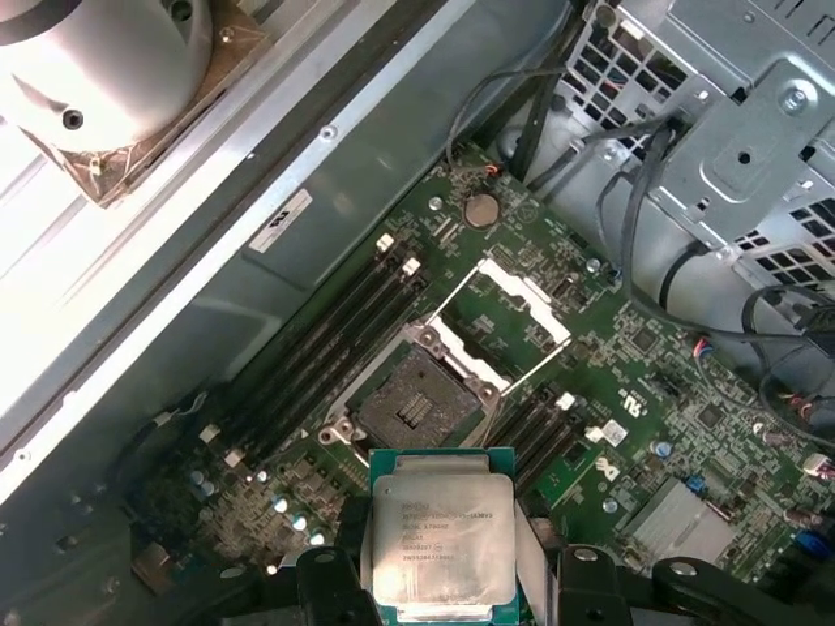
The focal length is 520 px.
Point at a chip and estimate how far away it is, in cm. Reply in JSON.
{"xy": [419, 407], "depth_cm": 30.1}
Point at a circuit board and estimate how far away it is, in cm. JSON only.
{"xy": [431, 344], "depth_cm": 30.0}
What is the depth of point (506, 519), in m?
0.155
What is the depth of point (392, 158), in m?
0.253
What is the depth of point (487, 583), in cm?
15.3
